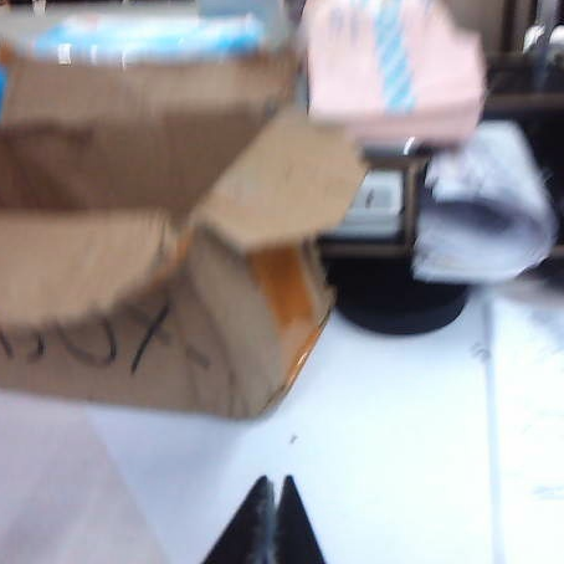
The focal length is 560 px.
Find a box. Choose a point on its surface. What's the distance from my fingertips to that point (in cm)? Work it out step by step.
Where the fingertips would meet: pixel (279, 484), depth ≈ 9.6 cm
Box: pixel (122, 254), depth ≈ 22.0 cm
Forward = object depth - fingertip depth = 22.0 - 9.6 = 12.4 cm
Right of the fingertips ≈ -7.3 cm
Down from the fingertips ≈ -4.1 cm
Total distance = sqrt(forward^2 + right^2 + down^2) = sqrt(12.4^2 + (-7.3)^2 + (-4.1)^2) = 15.0 cm
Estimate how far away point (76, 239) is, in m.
0.235
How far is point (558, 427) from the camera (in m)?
0.308
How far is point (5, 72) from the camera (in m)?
0.379
